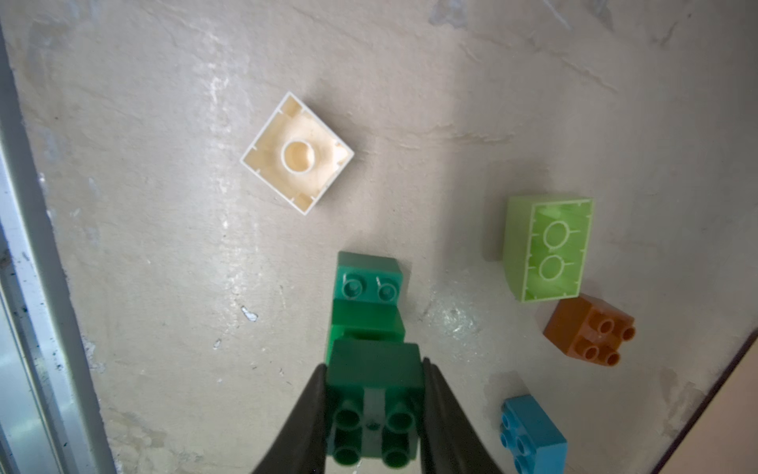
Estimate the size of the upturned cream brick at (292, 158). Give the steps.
Actual span ≈ 3.2 cm
Edge pixels: (270, 186), (323, 122)
Apparent span = √((323 - 270)² + (186 - 122)²) = 83 px
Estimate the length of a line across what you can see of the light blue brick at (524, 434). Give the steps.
Actual span ≈ 3.8 cm
Edge pixels: (500, 434), (562, 434)
Apparent span = 562 - 500 = 62 px
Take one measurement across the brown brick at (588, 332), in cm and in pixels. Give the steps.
Actual span ≈ 3.5 cm
Edge pixels: (574, 358), (606, 302)
Apparent span = √((606 - 574)² + (358 - 302)²) = 64 px
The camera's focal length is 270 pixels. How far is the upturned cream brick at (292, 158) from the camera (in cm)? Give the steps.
Depth = focal length × actual span / apparent span = 270 × 3.2 / 83 = 10.4 cm
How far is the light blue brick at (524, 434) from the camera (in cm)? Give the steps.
Depth = focal length × actual span / apparent span = 270 × 3.8 / 62 = 16.5 cm
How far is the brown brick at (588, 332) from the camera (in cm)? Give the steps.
Depth = focal length × actual span / apparent span = 270 × 3.5 / 64 = 14.8 cm
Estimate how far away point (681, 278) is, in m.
0.173
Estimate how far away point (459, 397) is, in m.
0.175
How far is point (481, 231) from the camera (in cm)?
14.6
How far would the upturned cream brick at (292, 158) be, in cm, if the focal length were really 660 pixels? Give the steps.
Depth = focal length × actual span / apparent span = 660 × 3.2 / 83 = 25.4 cm
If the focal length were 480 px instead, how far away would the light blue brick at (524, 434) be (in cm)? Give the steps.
Depth = focal length × actual span / apparent span = 480 × 3.8 / 62 = 29.4 cm
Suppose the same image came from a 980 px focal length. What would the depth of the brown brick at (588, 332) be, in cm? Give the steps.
Depth = focal length × actual span / apparent span = 980 × 3.5 / 64 = 53.6 cm
